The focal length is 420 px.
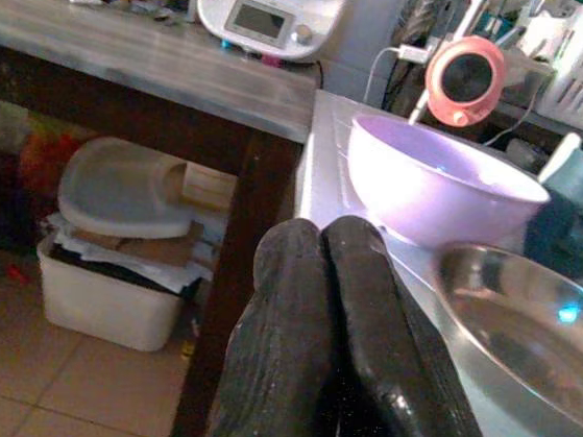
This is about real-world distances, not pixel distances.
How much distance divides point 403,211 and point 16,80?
482mm

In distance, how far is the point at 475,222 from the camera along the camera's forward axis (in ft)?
0.838

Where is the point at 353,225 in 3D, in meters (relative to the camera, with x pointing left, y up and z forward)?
(-0.013, -0.002, 0.090)

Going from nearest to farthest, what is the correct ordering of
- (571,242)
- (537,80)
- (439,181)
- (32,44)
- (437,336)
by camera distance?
(437,336), (439,181), (571,242), (32,44), (537,80)

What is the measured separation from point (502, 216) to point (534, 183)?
79mm

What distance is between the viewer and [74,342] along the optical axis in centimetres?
93.3

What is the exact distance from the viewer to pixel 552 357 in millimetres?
229

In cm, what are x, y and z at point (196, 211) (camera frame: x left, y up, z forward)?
(23.3, 1.8, 102.7)

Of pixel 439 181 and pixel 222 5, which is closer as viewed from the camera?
pixel 439 181

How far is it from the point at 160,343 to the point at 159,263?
0.717 feet

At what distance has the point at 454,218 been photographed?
25.6 cm

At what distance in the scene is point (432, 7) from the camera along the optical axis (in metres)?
0.871

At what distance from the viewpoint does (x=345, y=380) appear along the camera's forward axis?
2.40 inches

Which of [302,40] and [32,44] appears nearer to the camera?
[32,44]

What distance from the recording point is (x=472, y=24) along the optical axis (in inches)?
29.80

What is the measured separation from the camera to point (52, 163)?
1019 mm

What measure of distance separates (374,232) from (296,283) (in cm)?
2.8

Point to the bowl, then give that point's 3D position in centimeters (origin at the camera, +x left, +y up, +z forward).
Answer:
(434, 181), at (-8.4, 2.2, 24.9)
